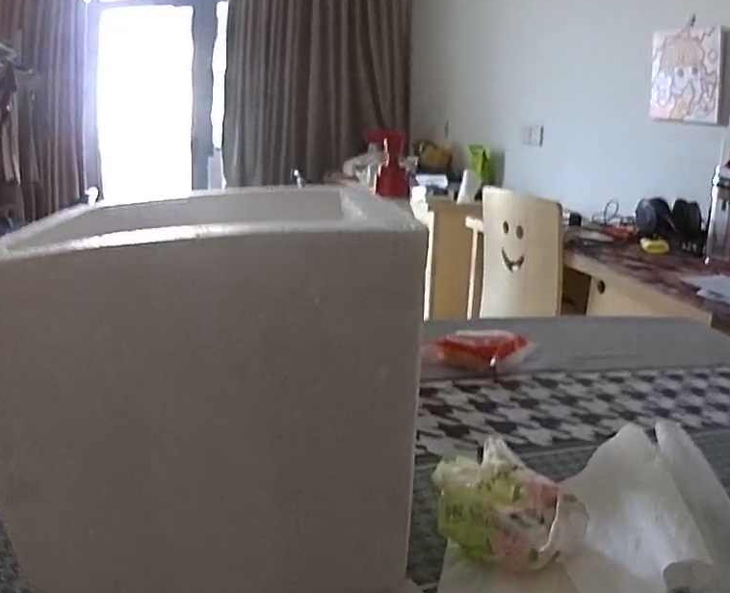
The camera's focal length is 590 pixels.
The photo places the surface at <11, 174> at a depth of 10 ft.
The range from the camera to the surface at <289, 99> is 12 ft.
Of the surface at <236, 561> and the surface at <351, 142>, the one with the larger depth is the surface at <351, 142>.
The distance between the lens and the surface at <621, 290> is 3 ft.
In camera coordinates, the surface at <516, 161> has a depth of 8 ft.
